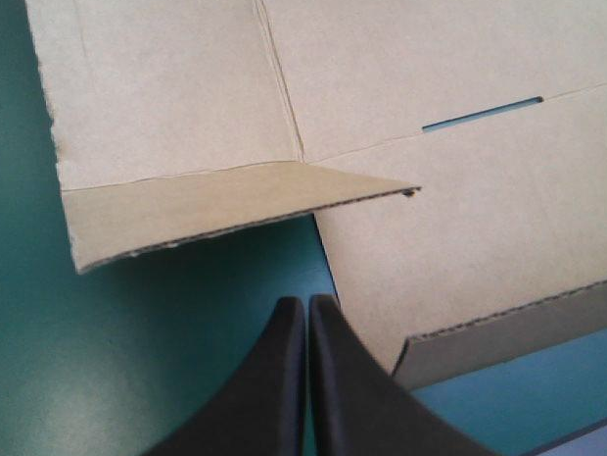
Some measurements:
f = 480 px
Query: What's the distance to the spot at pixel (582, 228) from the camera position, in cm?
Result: Roughly 21.4cm from the viewpoint.
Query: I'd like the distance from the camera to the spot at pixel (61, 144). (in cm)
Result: Estimated at 21.6cm.
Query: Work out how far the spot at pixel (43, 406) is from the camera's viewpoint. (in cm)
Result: The camera is 20.0cm from the spot at pixel (43, 406).
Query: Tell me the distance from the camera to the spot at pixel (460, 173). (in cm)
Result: I'd say 22.0cm.
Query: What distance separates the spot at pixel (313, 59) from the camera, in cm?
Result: The camera is 22.7cm from the spot at pixel (313, 59).
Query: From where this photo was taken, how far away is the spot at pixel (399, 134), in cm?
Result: Maybe 22.1cm.
